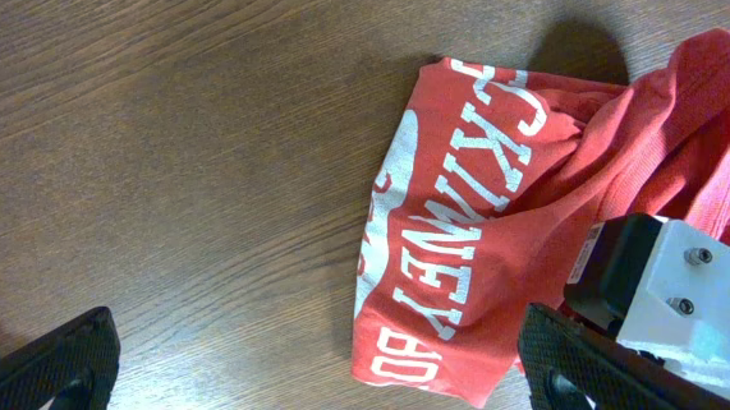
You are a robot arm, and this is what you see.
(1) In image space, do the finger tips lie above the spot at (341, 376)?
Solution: Yes.
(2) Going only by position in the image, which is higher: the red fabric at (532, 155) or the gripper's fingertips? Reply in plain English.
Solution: In the image, the red fabric at (532, 155) appears higher than the gripper's fingertips.
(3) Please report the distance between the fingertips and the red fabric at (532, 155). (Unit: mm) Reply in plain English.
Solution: I'd put it at 190 millimetres.
